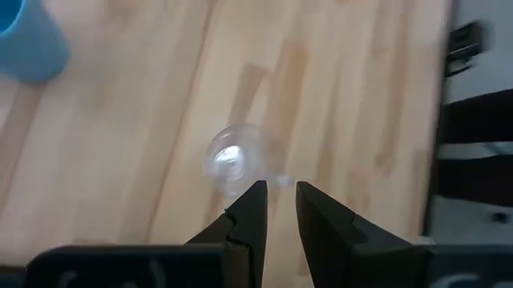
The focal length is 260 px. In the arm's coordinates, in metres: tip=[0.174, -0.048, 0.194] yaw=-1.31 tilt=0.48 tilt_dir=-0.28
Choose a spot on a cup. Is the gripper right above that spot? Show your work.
Cup: at (233, 161)
Spot straight below the gripper: (222, 173)
Offset right in the picture: about 0.013 m
Offset up in the picture: about 0.015 m
Picture right, in the arm's axes = (cos(yaw), sin(yaw)) = (cos(-1.31), sin(-1.31)) = (0.258, -0.966)
Picture up, in the arm's axes = (-sin(yaw), cos(yaw)) = (0.966, 0.258)
Move = offset right * picture right + offset up * picture up = 0.013 * (0.258, -0.966) + 0.015 * (0.966, 0.258) = (0.018, -0.009) m
Target = tip + move = (0.174, -0.048) + (0.018, -0.009) = (0.192, -0.057) m
Distance to move = sqrt(0.018^2 + (-0.009)^2) = 0.02012 m
Lined up (within 0.02 m)? 0.02012 >= 0.02, so no
